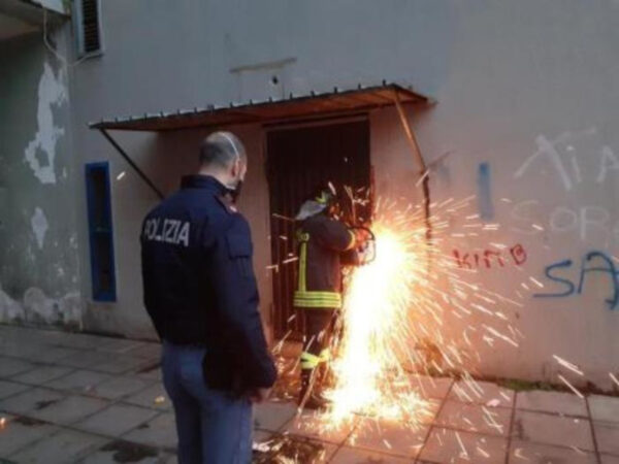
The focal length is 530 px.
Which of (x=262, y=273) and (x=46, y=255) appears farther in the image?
(x=46, y=255)

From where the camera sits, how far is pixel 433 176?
4.88 metres

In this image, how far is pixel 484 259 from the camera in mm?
4742

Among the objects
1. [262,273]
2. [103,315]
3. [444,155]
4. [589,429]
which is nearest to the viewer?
[589,429]

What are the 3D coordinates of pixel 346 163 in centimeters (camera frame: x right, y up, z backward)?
(37, 70, -534)

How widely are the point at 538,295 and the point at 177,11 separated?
4902mm

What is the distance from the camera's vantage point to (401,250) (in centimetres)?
512

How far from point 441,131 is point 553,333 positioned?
2.03 meters

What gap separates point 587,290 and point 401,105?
2276 millimetres

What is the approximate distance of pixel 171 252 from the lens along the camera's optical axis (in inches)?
88.9

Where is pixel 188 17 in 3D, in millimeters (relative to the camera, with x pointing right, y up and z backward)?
(-1383, 2455, -6008)

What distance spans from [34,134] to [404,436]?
20.6 ft

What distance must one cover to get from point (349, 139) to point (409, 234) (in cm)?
113

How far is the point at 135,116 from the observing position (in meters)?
6.47

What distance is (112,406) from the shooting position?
4500 millimetres

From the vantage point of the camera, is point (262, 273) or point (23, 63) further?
point (23, 63)

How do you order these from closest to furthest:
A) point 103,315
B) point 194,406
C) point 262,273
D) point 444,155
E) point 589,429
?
point 194,406 < point 589,429 < point 444,155 < point 262,273 < point 103,315

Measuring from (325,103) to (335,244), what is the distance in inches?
54.8

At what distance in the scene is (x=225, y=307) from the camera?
2.13 m

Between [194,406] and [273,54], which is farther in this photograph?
[273,54]

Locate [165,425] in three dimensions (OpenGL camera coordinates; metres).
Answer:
(-1.12, -1.50, -4.09)

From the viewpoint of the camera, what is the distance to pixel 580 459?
337 centimetres

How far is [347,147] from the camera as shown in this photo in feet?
17.5
